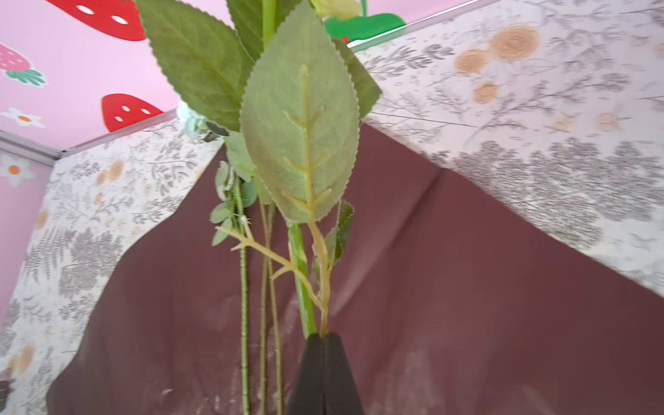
the surface at (611, 203) camera depth	0.228 m.
closest between the surface at (368, 0) and the surface at (140, 162)	The surface at (368, 0).
distant one of the surface at (567, 254), the surface at (104, 325)	The surface at (104, 325).
viewer distance to the surface at (140, 83)	0.461 m.
